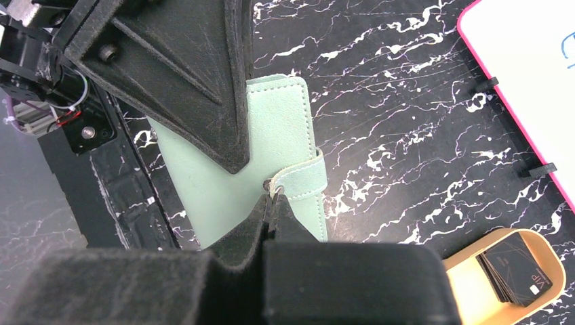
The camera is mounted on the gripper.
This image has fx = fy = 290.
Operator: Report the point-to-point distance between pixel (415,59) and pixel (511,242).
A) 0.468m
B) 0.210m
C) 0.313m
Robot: C) 0.313m
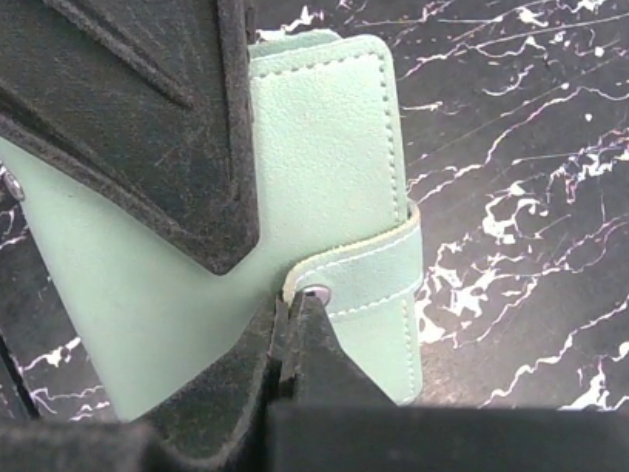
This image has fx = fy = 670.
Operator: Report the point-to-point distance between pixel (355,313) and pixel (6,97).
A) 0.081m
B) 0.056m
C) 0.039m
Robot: A) 0.081m
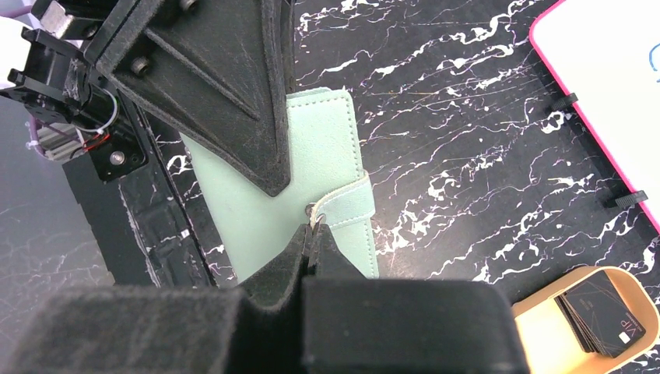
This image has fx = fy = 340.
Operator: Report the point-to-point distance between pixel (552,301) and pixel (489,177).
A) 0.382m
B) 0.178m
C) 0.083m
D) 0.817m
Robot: B) 0.178m
